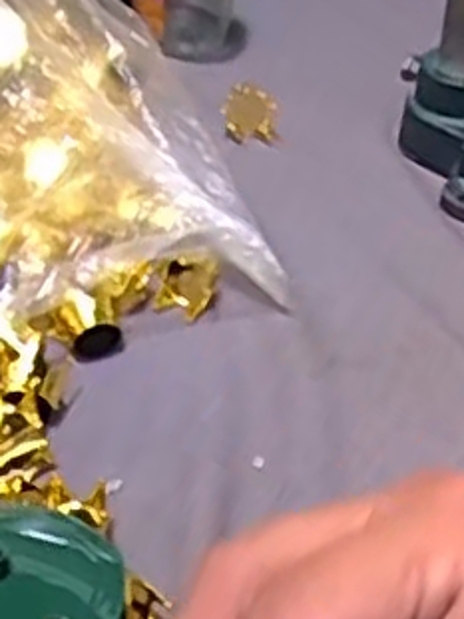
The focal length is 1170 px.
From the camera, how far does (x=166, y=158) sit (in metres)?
0.56

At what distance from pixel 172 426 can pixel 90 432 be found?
0.03 meters

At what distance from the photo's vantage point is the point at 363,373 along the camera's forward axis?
49.8 cm

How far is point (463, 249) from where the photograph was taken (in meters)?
0.59

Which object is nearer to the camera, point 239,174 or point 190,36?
point 239,174

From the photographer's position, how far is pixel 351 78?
733mm

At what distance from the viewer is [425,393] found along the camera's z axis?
490mm

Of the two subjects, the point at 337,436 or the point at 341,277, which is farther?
the point at 341,277

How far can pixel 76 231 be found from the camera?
51.1cm

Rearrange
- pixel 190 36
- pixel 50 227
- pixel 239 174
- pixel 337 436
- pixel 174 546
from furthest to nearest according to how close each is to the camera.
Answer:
pixel 190 36 > pixel 239 174 > pixel 50 227 > pixel 337 436 > pixel 174 546

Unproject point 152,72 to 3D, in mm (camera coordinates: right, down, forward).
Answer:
(-39, -115, 605)

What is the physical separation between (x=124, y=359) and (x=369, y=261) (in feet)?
0.45

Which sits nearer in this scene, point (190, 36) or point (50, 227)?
point (50, 227)

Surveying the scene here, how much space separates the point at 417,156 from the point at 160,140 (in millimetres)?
156

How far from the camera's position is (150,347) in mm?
514

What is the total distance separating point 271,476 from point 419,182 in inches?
9.64

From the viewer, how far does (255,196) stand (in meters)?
0.59

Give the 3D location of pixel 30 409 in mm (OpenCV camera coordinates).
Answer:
(-78, 39, 457)

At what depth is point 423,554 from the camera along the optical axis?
0.22m

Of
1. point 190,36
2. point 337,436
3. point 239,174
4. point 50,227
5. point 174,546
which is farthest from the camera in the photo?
point 190,36

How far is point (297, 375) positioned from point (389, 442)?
0.175 feet

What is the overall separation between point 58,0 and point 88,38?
0.082 feet

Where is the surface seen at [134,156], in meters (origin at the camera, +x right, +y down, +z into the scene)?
(-0.044, -0.068, 0.550)
